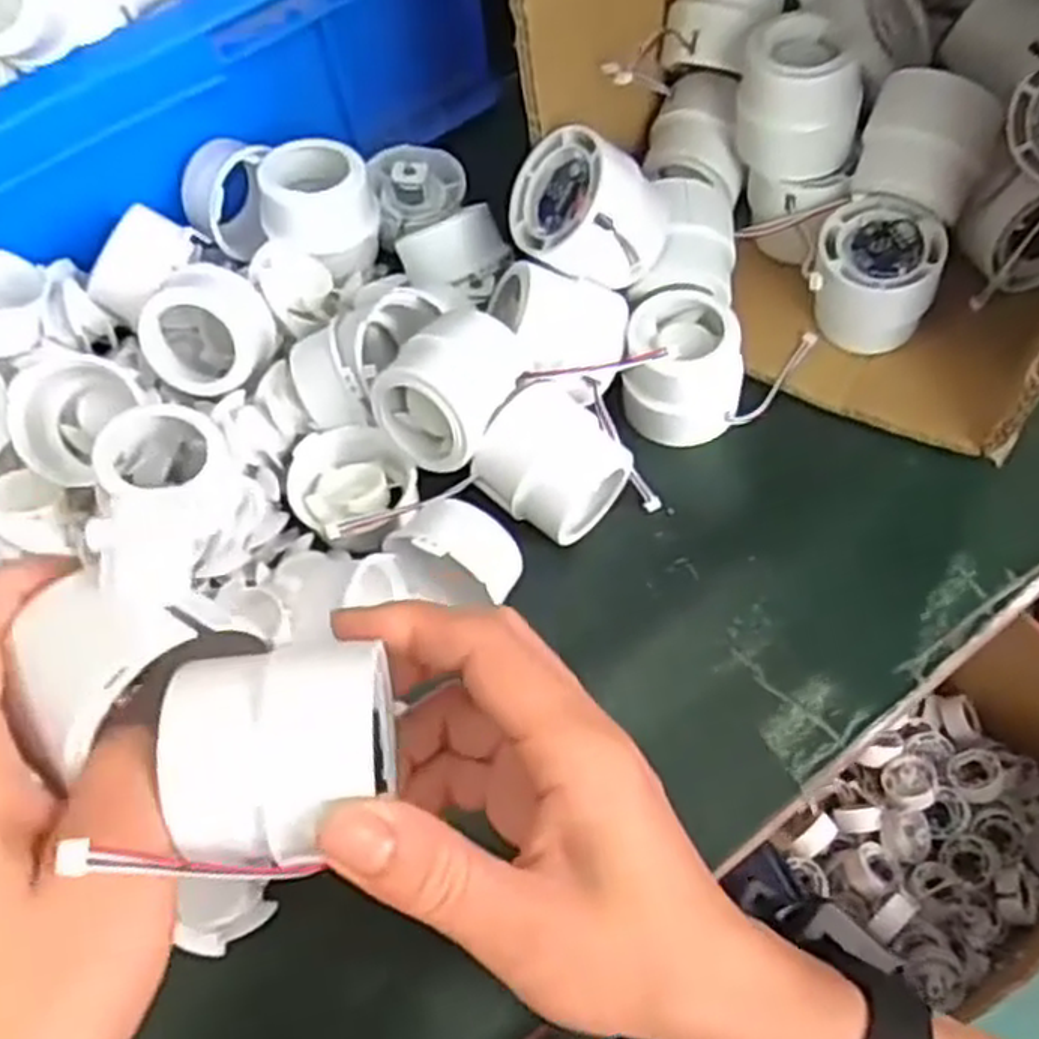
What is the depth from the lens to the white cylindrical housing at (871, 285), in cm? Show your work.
Edges: (878, 194), (878, 355)
Physical size parallel to the image plane ≈ 7.3 cm
Size in pixels = 355 - 194 = 161 px
Focal length ≈ 970 px
Depth = focal length × physical size / size in pixels = 970 × 7.3 / 161 = 44.0 cm
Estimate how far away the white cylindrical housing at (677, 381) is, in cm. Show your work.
Edges: (681, 287), (681, 448)
Physical size parallel to the image plane ≈ 7.3 cm
Size in pixels = 448 - 287 = 161 px
Depth = focal length × physical size / size in pixels = 970 × 7.3 / 161 = 44.0 cm
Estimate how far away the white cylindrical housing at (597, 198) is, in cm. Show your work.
Edges: (518, 171), (664, 248)
Physical size parallel to the image plane ≈ 7.2 cm
Size in pixels = √((664 - 518)² + (248 - 171)²) = 165 px
Depth = focal length × physical size / size in pixels = 970 × 7.2 / 165 = 42.3 cm
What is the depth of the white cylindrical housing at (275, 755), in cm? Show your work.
Edges: (156, 751), (396, 751)
Physical size parallel to the image plane ≈ 5.8 cm
Size in pixels = 396 - 156 = 240 px
Depth = focal length × physical size / size in pixels = 970 × 5.8 / 240 = 23.4 cm
